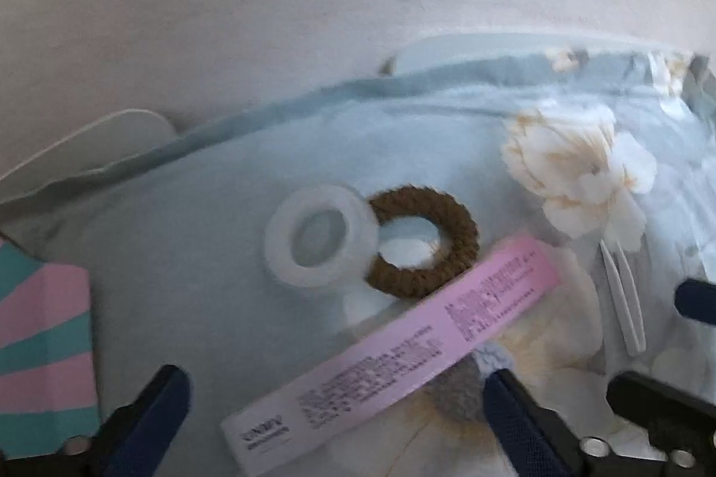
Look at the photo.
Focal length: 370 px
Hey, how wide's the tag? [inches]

About 1.0 inches.

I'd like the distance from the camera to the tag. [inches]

About 4.9 inches.

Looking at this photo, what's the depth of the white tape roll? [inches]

About 5.4 inches.

